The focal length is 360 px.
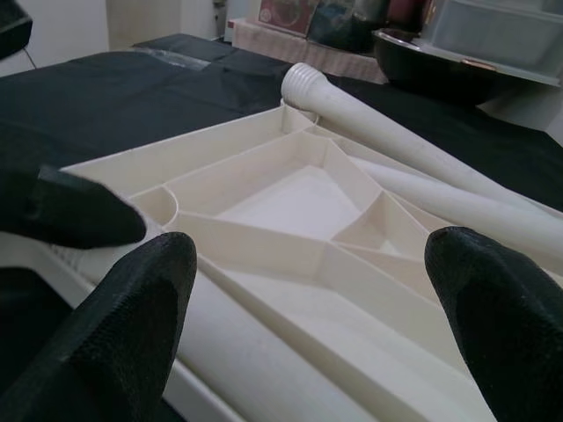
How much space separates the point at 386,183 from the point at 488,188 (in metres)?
0.094

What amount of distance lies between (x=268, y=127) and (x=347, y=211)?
13.9 cm

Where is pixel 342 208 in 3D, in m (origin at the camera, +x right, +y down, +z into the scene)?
(0.049, 0.001, 0.305)

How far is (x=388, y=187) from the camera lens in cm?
32.4

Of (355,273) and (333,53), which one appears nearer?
(355,273)

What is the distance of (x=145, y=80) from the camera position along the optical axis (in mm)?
486

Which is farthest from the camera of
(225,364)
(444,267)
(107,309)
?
(225,364)

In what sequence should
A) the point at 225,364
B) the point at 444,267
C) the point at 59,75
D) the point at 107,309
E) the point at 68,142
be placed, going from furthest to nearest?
the point at 59,75, the point at 68,142, the point at 225,364, the point at 444,267, the point at 107,309

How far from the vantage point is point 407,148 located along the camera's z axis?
0.356 m

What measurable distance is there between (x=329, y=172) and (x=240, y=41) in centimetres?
80.6

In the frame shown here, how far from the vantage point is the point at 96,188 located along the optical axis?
0.153 meters

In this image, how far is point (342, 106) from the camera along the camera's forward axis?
385mm

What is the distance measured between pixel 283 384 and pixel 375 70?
84.1 centimetres

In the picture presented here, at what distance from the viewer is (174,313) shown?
0.083 meters

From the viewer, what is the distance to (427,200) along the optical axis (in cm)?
30.9

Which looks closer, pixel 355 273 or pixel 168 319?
pixel 168 319

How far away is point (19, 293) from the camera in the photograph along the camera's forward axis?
0.175 metres

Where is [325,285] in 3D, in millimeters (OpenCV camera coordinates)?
(26, 49, 222)

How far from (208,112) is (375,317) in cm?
32.9

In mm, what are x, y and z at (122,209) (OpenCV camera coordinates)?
(-75, 1, 164)

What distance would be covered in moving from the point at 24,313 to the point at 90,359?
14.7 cm

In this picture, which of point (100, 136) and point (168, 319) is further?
point (100, 136)

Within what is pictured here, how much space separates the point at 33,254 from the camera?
0.168 metres
